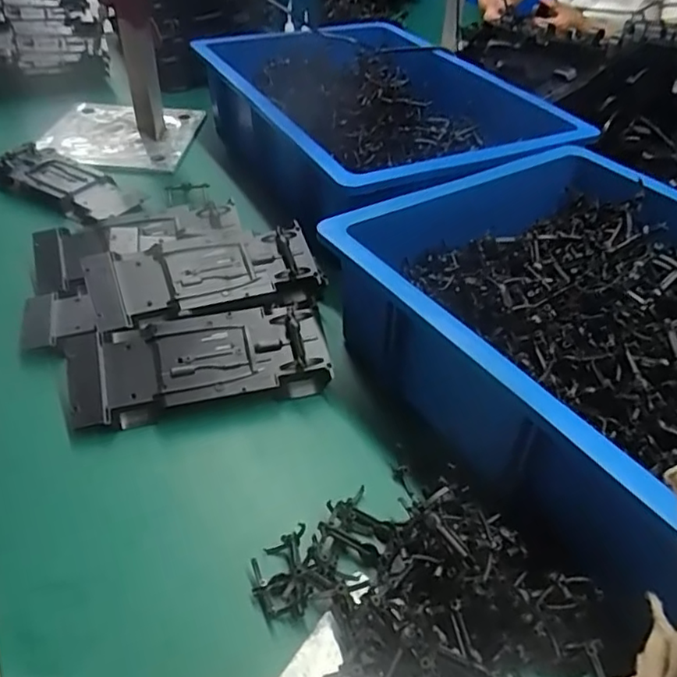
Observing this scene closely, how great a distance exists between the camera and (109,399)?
0.438 meters

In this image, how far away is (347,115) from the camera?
0.720m

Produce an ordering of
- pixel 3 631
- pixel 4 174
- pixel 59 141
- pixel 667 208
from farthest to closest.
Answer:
pixel 59 141, pixel 4 174, pixel 667 208, pixel 3 631

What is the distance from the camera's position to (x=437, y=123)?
26.90 inches

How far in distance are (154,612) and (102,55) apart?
0.925 metres

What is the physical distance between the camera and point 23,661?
0.325 meters

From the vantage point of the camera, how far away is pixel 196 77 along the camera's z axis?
1.023 m

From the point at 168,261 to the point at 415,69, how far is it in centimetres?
44.5

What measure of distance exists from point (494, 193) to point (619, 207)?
11.2 cm

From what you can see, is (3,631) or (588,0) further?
(588,0)

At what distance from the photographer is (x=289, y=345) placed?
18.58 inches

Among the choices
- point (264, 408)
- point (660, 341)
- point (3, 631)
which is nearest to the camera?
point (3, 631)

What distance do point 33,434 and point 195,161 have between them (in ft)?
1.537

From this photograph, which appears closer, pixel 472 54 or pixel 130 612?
pixel 130 612

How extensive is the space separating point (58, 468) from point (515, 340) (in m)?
0.344

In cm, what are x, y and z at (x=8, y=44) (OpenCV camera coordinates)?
(-51.7, -46.2, 93.5)

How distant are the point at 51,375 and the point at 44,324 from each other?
0.191ft

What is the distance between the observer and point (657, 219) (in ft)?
1.700

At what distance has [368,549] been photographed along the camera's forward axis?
37.1 centimetres

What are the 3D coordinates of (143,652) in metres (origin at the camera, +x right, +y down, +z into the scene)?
(-0.109, 0.176, 0.335)

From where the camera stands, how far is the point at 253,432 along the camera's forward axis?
0.450 metres

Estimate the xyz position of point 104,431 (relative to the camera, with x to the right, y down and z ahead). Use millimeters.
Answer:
(-173, 69, 441)

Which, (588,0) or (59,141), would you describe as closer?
(59,141)
